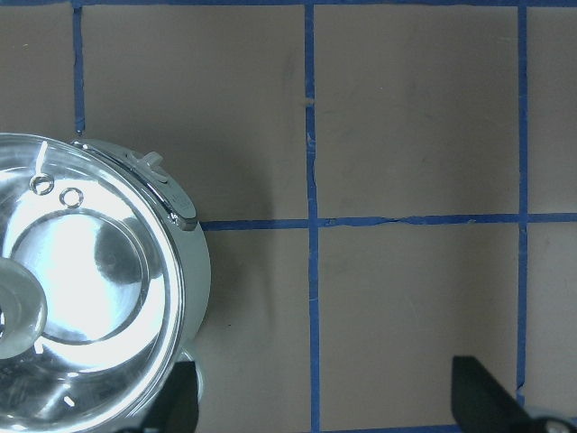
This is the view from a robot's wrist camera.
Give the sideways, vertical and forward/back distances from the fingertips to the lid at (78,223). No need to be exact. left: 22 centimeters, up: 3 centimeters, forward: 24 centimeters
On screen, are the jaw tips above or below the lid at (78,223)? below
